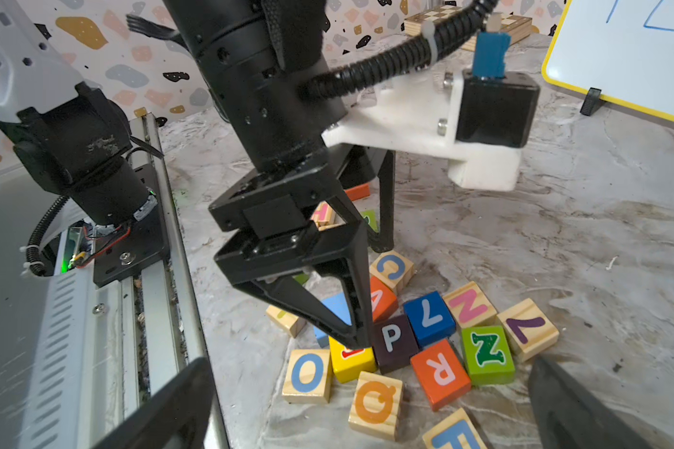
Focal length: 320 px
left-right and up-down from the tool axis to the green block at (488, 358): 7.5 centimetres to the right, then 9.7 centimetres down
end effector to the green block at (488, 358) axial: 8.0 centimetres
